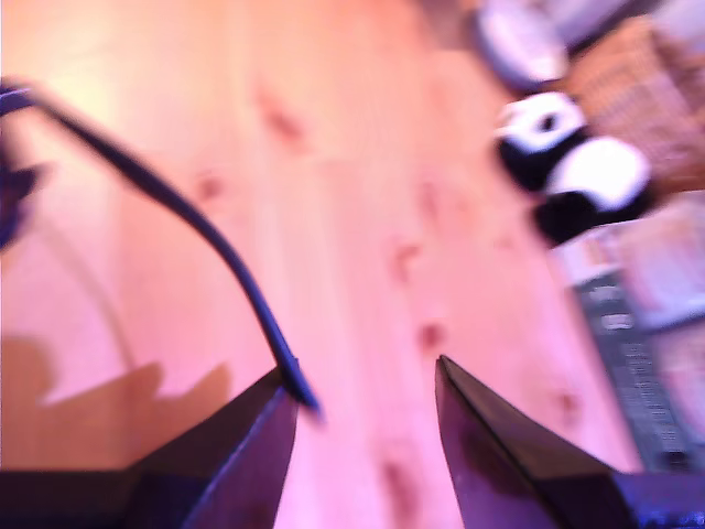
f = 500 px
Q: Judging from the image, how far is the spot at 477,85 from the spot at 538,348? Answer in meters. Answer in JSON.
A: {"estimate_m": 0.289}
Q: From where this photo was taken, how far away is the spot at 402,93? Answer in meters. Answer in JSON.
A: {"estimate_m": 0.459}
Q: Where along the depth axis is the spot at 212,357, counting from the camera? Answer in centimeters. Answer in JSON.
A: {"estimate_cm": 27.0}
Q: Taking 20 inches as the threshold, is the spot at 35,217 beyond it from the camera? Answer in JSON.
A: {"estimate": false}
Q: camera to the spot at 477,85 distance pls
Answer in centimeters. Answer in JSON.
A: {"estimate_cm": 53.6}
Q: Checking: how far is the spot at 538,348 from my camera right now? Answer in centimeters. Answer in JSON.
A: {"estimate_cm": 41.9}
